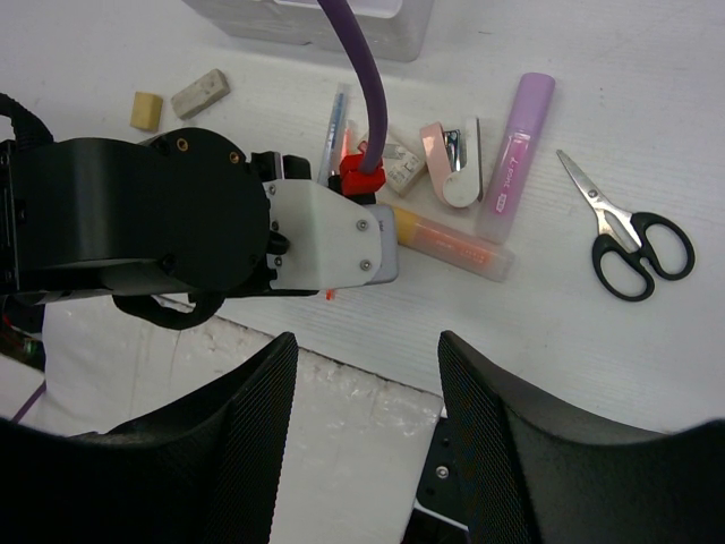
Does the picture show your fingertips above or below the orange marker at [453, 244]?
The fingertips appear below the orange marker at [453, 244] in the picture.

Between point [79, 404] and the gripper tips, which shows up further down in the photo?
In the photo, point [79, 404] appears further down.

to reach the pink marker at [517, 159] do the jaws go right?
yes

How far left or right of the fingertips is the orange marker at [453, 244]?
Roughly 6.0 cm to the right for the orange marker at [453, 244].

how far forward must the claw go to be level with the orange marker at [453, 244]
Still 14.3 cm.

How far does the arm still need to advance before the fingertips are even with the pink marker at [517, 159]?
The pink marker at [517, 159]: 17.7 cm.

